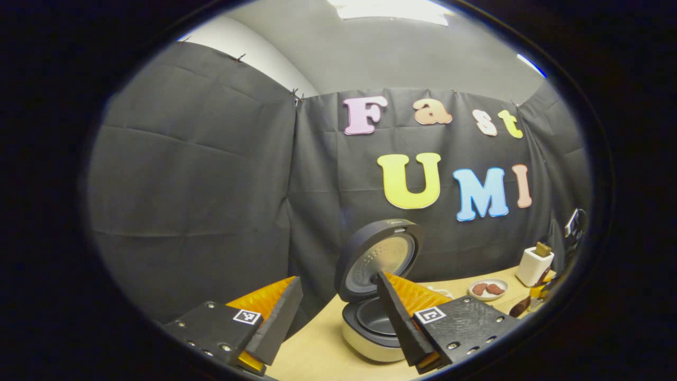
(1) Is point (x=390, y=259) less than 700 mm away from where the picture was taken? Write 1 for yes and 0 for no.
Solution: 1
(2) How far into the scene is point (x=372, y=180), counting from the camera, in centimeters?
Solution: about 89.6 cm
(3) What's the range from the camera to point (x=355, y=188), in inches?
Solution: about 35.9 in
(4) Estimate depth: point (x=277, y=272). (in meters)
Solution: about 0.809 m
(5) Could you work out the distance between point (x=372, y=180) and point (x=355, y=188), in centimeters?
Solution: about 10.4 cm
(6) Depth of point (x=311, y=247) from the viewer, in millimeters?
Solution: about 907 mm
